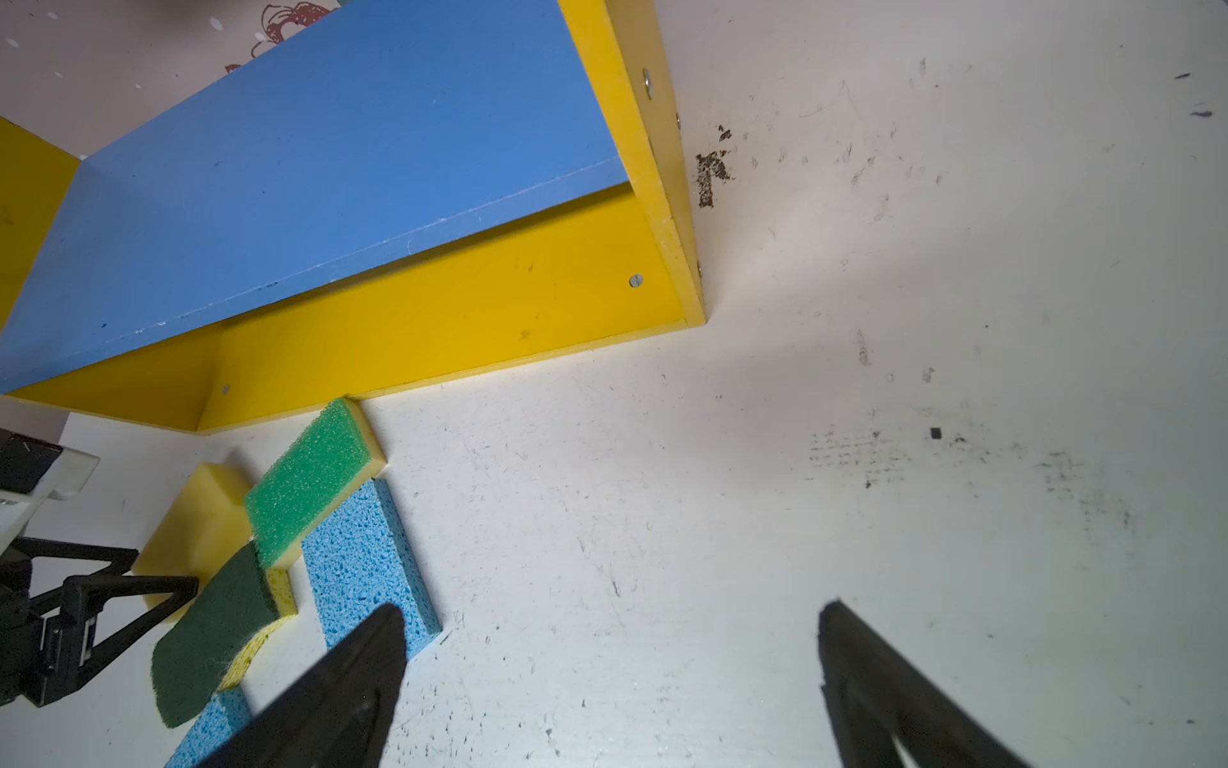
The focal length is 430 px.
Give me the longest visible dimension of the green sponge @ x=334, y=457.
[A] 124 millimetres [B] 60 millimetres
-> A
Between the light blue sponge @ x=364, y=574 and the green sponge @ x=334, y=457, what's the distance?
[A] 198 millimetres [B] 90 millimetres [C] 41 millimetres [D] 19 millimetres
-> B
